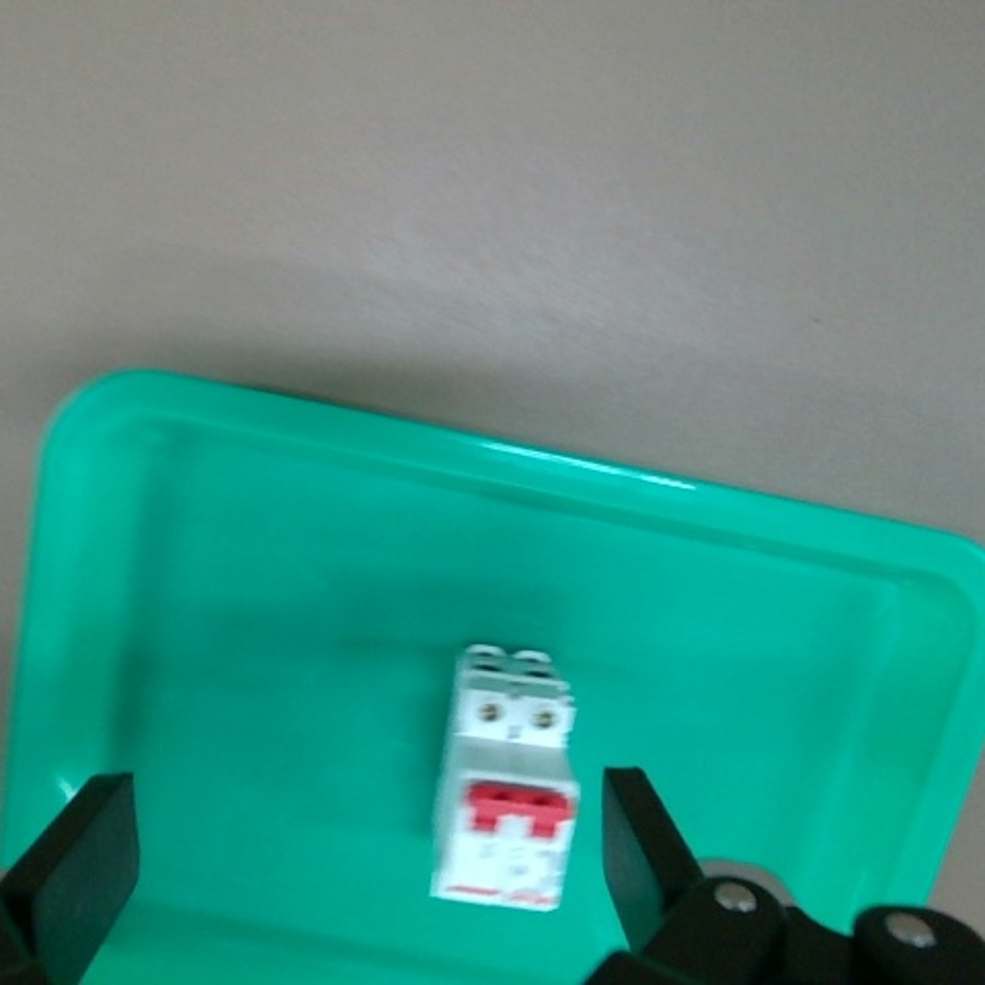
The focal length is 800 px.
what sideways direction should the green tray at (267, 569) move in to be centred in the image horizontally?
Right.
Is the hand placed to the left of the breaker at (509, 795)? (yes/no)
Yes.
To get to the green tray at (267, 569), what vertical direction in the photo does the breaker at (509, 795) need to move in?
Up.
